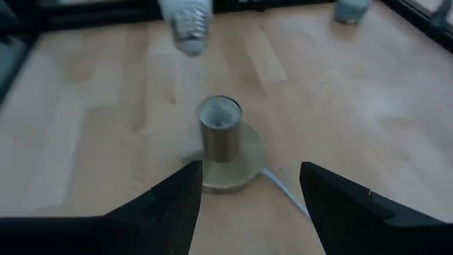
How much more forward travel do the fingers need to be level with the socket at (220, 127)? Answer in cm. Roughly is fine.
10
